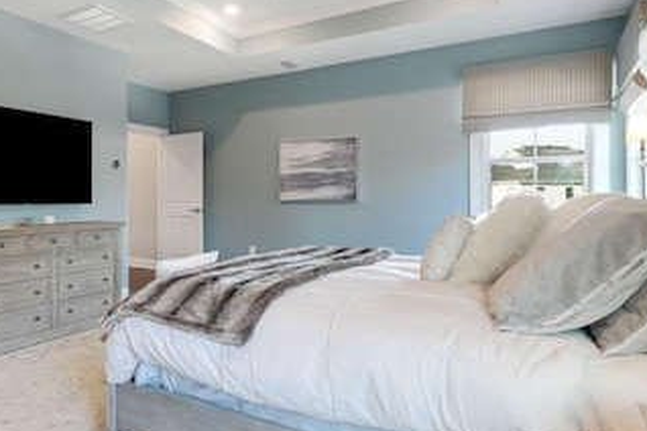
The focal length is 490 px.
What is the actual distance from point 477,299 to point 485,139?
135 inches

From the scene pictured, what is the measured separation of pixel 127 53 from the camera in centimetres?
448

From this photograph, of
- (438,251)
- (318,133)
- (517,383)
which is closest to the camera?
(517,383)

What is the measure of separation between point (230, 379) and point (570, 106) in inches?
157

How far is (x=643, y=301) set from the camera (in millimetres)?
1476

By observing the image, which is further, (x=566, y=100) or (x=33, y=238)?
(x=566, y=100)

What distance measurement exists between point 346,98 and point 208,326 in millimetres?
4081

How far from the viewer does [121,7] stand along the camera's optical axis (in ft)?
11.2

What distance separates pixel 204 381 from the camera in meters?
1.71

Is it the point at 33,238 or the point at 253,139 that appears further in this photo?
the point at 253,139

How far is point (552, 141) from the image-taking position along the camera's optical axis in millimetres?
4896

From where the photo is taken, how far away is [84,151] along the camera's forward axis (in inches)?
161

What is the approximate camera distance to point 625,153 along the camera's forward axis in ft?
15.0

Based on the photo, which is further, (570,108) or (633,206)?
(570,108)

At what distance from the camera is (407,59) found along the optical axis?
16.8 ft

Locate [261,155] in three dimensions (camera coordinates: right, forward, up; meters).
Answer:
(-0.80, 5.80, 0.72)

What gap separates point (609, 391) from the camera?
4.33 ft

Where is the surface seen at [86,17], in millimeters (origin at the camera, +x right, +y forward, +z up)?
(-1890, 3516, 1580)

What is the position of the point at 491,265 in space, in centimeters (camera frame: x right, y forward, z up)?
(64, 222, -20)

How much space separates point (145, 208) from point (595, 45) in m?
5.77

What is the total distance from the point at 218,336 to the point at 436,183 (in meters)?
3.77

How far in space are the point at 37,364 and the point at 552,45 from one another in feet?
15.7

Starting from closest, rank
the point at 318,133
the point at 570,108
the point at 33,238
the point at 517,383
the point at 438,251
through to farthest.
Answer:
the point at 517,383 < the point at 438,251 < the point at 33,238 < the point at 570,108 < the point at 318,133
